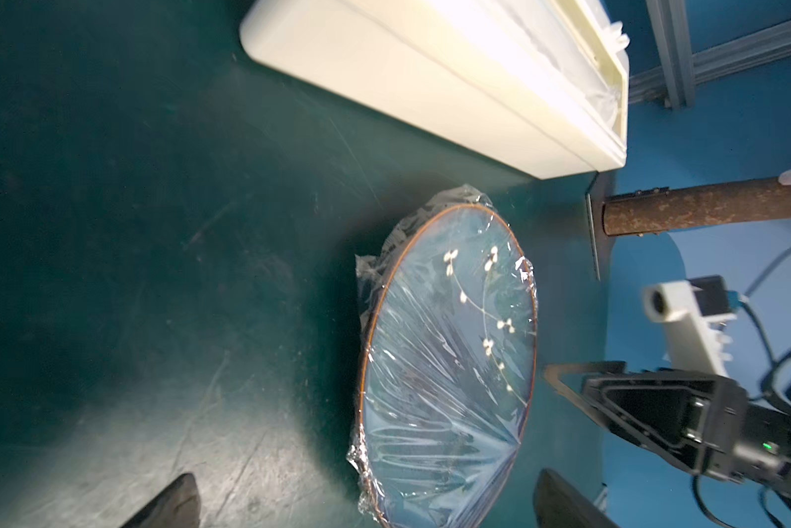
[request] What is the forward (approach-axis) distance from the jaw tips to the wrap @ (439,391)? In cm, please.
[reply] 10.1
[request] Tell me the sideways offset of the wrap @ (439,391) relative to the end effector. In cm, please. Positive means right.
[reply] +4.6
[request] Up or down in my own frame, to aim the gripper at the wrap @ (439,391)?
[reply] down
